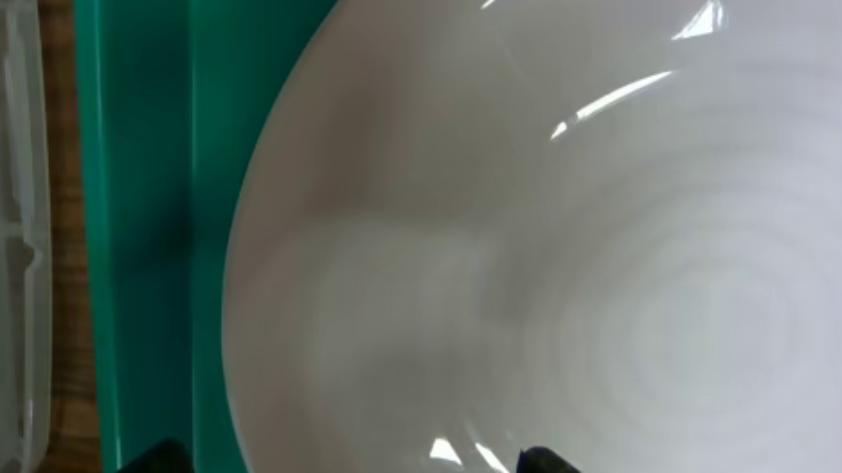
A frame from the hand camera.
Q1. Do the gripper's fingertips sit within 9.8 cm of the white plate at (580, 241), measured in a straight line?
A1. Yes

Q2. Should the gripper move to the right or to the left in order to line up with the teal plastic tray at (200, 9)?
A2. Left

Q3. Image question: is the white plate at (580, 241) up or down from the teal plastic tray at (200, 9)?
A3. Down

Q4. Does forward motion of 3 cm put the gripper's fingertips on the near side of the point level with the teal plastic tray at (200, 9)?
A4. Yes

